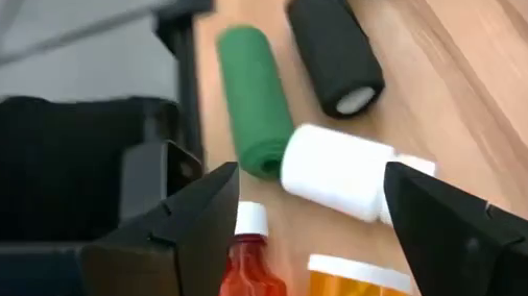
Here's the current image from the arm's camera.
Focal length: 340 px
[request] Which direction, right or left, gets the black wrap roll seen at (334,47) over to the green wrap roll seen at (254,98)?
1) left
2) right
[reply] 1
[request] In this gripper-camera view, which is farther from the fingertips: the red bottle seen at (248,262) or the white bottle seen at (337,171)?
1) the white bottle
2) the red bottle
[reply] 2
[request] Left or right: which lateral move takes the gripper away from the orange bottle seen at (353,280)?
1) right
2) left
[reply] 2
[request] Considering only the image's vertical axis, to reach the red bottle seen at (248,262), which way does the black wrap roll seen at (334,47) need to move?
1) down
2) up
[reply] 1
